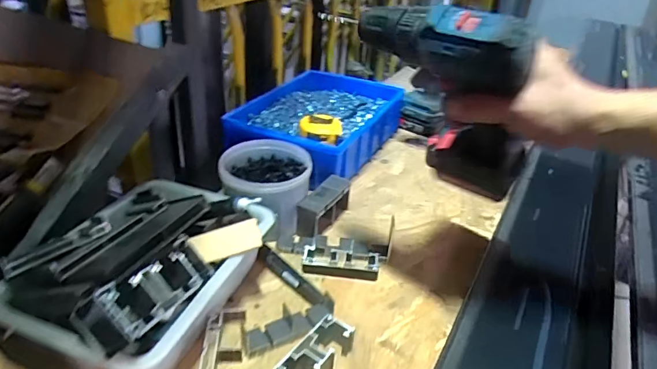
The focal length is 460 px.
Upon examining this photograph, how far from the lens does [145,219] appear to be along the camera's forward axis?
19.56 inches

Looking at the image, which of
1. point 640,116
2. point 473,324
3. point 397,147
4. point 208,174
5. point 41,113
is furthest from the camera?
point 397,147

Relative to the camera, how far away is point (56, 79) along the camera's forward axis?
56.3 cm

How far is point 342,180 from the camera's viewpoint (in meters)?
0.640

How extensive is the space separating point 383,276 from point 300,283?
3.98 inches

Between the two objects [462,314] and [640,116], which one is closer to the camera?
[640,116]

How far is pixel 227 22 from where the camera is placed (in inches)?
35.08

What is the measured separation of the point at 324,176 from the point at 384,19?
0.308 metres

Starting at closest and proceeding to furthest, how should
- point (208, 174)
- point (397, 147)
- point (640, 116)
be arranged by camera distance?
1. point (640, 116)
2. point (208, 174)
3. point (397, 147)

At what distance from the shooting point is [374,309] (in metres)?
0.504

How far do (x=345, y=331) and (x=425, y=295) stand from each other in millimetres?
135

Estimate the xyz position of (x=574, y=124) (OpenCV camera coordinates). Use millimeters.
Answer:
(198, -49, 371)

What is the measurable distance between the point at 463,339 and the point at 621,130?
246 millimetres

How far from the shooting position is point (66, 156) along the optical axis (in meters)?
0.505

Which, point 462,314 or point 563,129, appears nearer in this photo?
point 563,129

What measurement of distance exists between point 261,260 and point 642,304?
45.2 cm

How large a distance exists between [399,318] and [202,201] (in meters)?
0.252

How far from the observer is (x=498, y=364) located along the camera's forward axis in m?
0.457

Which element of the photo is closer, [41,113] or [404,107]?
[41,113]

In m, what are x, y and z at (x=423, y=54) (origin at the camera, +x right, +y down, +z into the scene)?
(0.079, -0.109, 0.384)

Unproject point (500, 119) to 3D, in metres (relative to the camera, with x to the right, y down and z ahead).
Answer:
(0.143, -0.054, 0.383)

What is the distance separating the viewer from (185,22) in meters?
0.526

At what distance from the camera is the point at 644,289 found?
561mm
